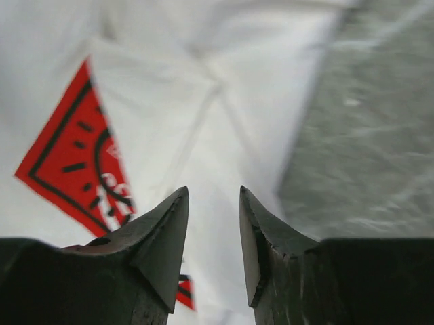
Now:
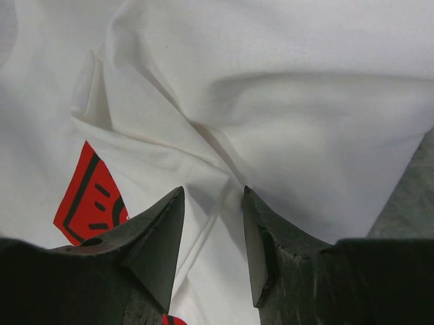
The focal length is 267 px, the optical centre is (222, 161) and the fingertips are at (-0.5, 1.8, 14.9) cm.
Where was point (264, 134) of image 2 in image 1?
[238, 55]
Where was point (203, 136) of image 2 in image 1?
[195, 56]
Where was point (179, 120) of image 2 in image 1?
[178, 43]
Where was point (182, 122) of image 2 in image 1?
[180, 44]
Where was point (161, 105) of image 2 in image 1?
[163, 27]
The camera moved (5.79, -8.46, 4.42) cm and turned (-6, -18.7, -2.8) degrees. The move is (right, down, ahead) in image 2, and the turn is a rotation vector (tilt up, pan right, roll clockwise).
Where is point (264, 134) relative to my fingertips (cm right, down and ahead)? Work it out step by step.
Same point in image 1: (238, 55)
Lens distortion: small
Without the rotation = (238, 55) rotated by (6, 18.7, 2.8) degrees = (341, 14)
Parallax in y = 14 − 134 = -120 px
Pixels from centre = 14 − 161 = -147 px
Depth = (focal length × move down − pixels from centre × move ahead) ÷ parallax = (267 × (-8.46) − (-147) × 4.42) ÷ (-120) = (-2258.82 − (-649.74)) ÷ (-120) = -1609.08 ÷ (-120) = 13.4 cm
Right of the camera = (x − centre x) × depth ÷ focal length = (264 − 222) × 13.4 ÷ 267 = 2.1 cm
Down from the camera = (y − centre y) × depth ÷ focal length = (134 − 161) × 13.4 ÷ 267 = -1.4 cm
From the fingertips = (right, down, depth) − fingertips = (2.1, -1.4, 13.4) − (-0.5, 1.8, 14.9) = (2.6, -3.2, -1.5) cm
Is that point where the fingertips would close? no
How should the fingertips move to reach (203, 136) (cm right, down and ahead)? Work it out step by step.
Same point in image 1: (195, 56)
Lens distortion: small
Without the rotation = (195, 56) rotated by (6, 18.7, 2.8) degrees = (291, 20)
Parallax in y = 20 − 136 = -116 px
Pixels from centre = 20 − 161 = -141 px
Depth = (focal length × move down − pixels from centre × move ahead) ÷ parallax = (267 × (-8.46) − (-141) × 4.42) ÷ (-116) = (-2258.82 − (-623.22)) ÷ (-116) = -1635.6 ÷ (-116) = 14.1 cm
Right of the camera = (x − centre x) × depth ÷ focal length = (203 − 222) × 14.1 ÷ 267 = -1.0 cm
Down from the camera = (y − centre y) × depth ÷ focal length = (136 − 161) × 14.1 ÷ 267 = -1.3 cm
From the fingertips = (right, down, depth) − fingertips = (-1.0, -1.3, 14.1) − (-0.5, 1.8, 14.9) = (-0.5, -3.1, -0.8) cm
Is that point where the fingertips would close? no
